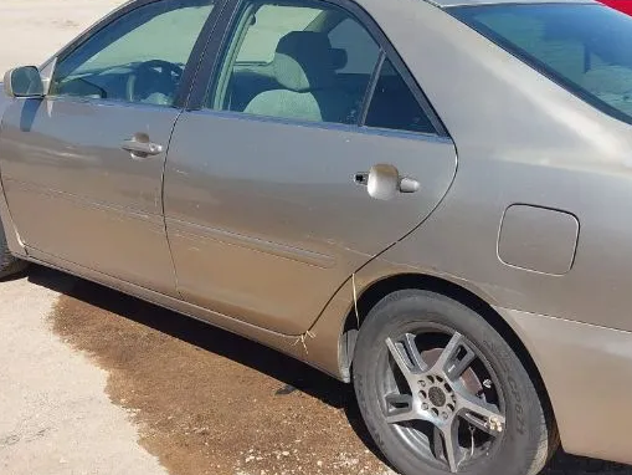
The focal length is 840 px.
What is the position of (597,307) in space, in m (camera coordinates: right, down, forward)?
(0.77, 0.19, 2.27)

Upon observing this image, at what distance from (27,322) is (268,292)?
5.90ft

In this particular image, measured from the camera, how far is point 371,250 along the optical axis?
2762mm

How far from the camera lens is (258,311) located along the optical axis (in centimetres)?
327

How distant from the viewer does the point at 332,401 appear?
11.8 ft

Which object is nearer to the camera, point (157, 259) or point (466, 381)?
point (466, 381)

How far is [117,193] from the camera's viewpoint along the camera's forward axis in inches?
144

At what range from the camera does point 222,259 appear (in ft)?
10.8

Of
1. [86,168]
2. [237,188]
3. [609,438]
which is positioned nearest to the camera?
[609,438]

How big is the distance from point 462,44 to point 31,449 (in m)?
2.18

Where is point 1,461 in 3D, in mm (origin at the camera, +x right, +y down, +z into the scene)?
(-1156, 826, 3187)

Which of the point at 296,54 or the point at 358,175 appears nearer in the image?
the point at 358,175

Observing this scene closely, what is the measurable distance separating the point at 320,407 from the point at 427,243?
120cm

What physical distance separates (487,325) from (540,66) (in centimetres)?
83

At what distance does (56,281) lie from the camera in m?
4.99

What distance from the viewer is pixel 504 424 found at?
8.57ft

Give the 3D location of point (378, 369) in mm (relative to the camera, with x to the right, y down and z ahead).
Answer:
(217, 461, 2941)

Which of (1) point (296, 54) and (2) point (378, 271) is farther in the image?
(1) point (296, 54)

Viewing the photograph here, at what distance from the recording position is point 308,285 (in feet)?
9.93

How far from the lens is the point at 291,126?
308 cm

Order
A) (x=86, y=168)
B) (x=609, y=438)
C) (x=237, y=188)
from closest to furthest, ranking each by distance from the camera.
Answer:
(x=609, y=438)
(x=237, y=188)
(x=86, y=168)

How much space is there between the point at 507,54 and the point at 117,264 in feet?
6.70

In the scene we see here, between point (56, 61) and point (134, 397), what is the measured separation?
5.53ft
